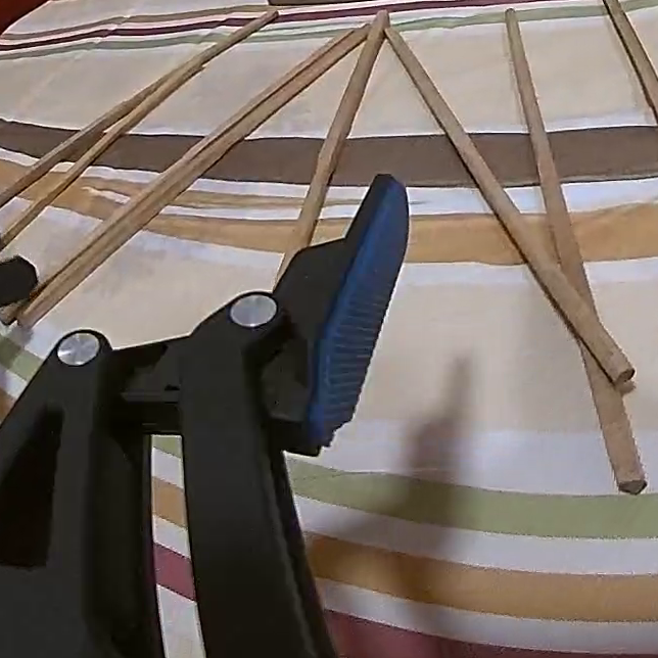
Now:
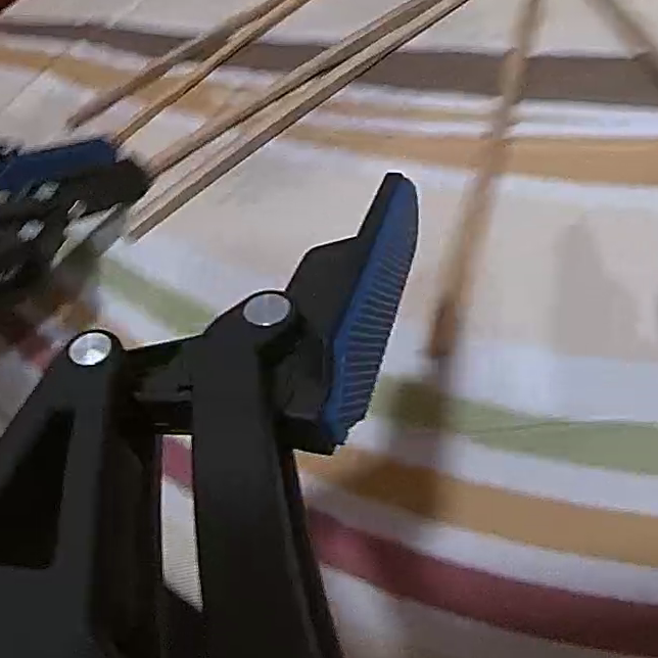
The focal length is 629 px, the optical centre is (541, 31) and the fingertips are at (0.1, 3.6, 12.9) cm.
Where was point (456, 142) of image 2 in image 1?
[276, 228]
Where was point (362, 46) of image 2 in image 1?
[215, 137]
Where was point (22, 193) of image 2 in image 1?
out of view
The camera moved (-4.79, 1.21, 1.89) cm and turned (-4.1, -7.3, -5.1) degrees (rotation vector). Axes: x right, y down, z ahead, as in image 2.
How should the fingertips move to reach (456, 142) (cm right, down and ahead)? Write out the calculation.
Match in image 1: (276, 228)
Lens distortion: too large to triangulate
Depth ~ 21.2 cm
Right of the camera = (x - centre x) * depth / focal length = (456 - 541) * 21.2 / 629 = -2.9 cm
Down from the camera = (y - centre y) * depth / focal length = (142 - 31) * 21.2 / 629 = 3.7 cm
From the fingertips = (right, down, depth) - fingertips = (-2.9, 3.7, 21.2) - (0.1, 3.6, 12.9) = (-3.0, 0.1, 8.3) cm
If I closed now, would that point be between the fingertips? no
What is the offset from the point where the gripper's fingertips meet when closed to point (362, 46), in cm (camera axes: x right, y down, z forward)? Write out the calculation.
Match in image 1: (215, 137)
Lens distortion: too large to triangulate
Depth ~ 27.7 cm
Right of the camera ~ -8.1 cm
Down from the camera ~ 0.7 cm
From the fingertips = (right, down, depth) - fingertips = (-8.1, 0.7, 27.7) - (0.1, 3.6, 12.9) = (-8.2, -2.9, 14.8) cm
If I closed now, would that point be between the fingertips? no
